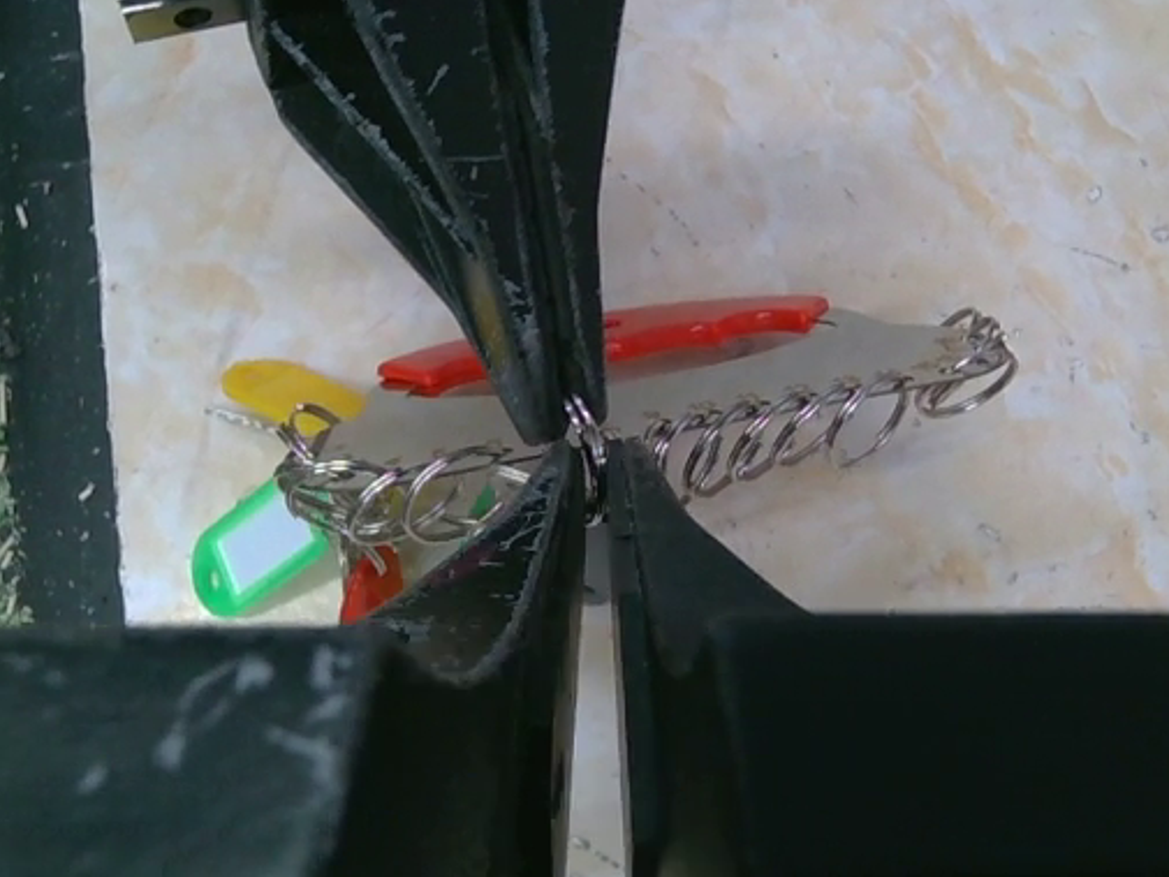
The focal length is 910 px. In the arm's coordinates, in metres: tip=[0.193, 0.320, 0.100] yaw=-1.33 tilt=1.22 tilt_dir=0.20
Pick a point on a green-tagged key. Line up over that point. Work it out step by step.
Green-tagged key: at (258, 547)
Spot straight below the gripper: (560, 531)
Gap right in the image: about -0.069 m
Gap up in the image: about -0.008 m
Image right, in the arm's axes = (cos(yaw), sin(yaw)) = (cos(-1.33), sin(-1.33)) = (0.238, -0.971)
Image up, in the arm's axes = (-sin(yaw), cos(yaw)) = (0.971, 0.238)
Move = gap right * image right + gap up * image up = -0.069 * (0.238, -0.971) + (-0.008) * (0.971, 0.238) = (-0.024, 0.065) m
Goal = tip + move = (0.193, 0.320) + (-0.024, 0.065) = (0.169, 0.385) m
Length of the move = sqrt((-0.024)^2 + 0.065^2) = 0.069 m
Lined up before the move (within 0.02 m)? 0.069 >= 0.02, so no
